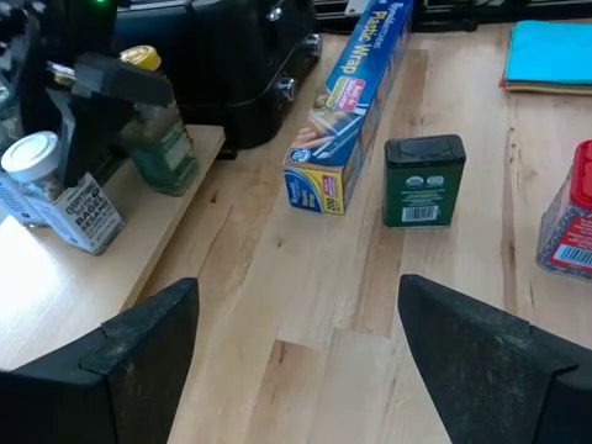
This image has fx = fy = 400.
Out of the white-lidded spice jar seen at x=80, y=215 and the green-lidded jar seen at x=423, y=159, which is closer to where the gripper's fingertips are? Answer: the green-lidded jar
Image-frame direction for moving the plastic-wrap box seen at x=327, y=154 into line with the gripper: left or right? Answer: left
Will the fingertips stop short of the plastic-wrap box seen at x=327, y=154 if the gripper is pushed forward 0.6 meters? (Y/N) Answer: N
